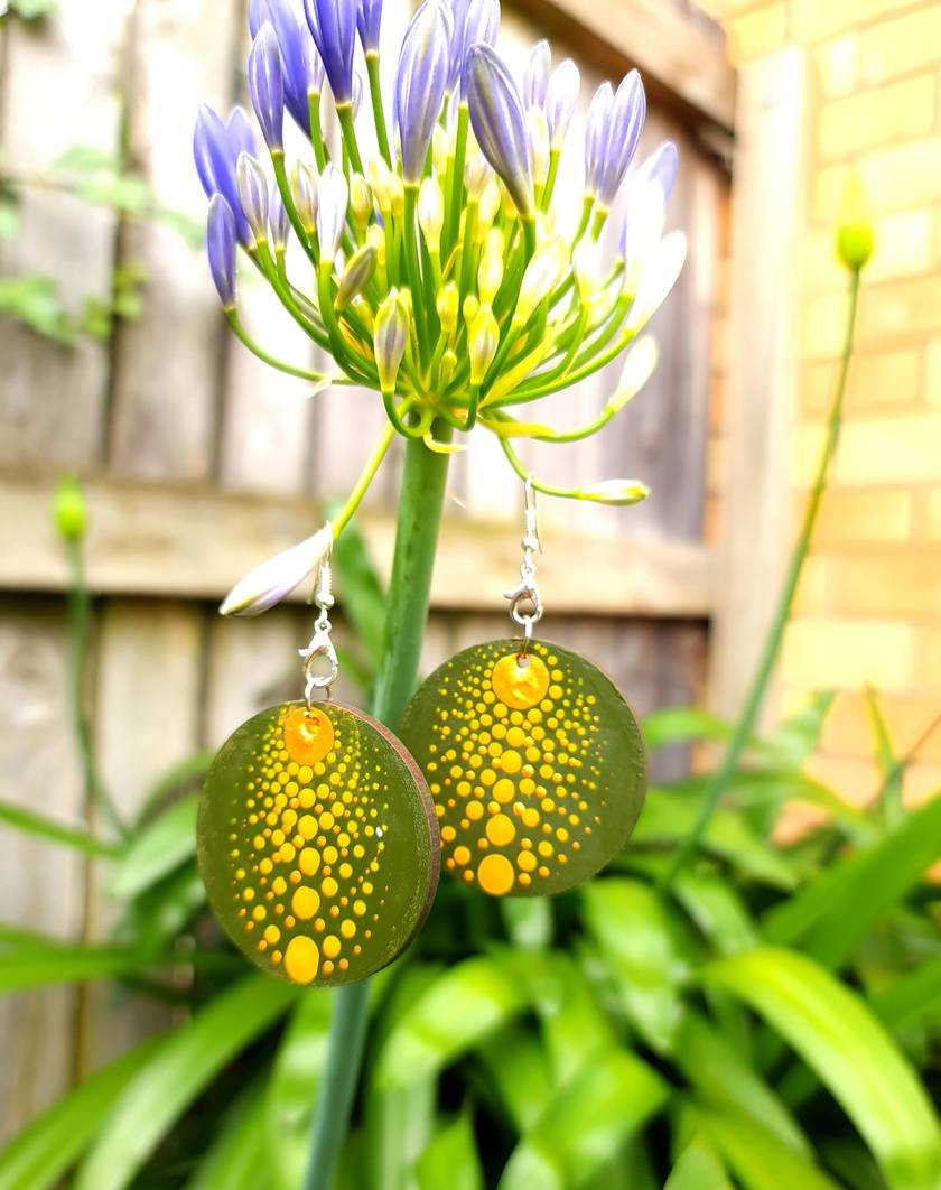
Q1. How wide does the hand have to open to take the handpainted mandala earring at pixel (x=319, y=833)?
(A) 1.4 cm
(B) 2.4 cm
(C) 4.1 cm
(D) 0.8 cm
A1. C

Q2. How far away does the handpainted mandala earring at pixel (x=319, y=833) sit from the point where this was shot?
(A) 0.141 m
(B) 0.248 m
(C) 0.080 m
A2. B

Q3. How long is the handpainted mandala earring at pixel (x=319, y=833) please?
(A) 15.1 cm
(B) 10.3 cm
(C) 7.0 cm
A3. C

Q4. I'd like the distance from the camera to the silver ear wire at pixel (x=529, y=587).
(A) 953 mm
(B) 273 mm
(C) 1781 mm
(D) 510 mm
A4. B

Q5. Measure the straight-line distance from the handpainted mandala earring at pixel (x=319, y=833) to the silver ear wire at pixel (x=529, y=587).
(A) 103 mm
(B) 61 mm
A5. B

